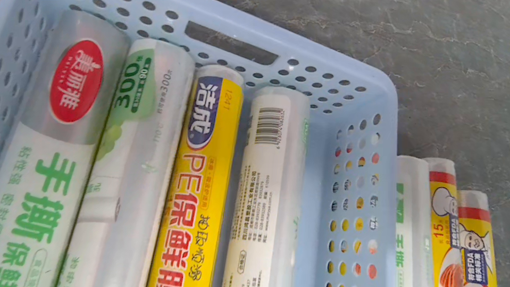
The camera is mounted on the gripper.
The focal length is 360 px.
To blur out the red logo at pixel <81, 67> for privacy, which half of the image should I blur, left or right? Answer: left
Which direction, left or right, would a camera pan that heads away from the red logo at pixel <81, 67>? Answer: right
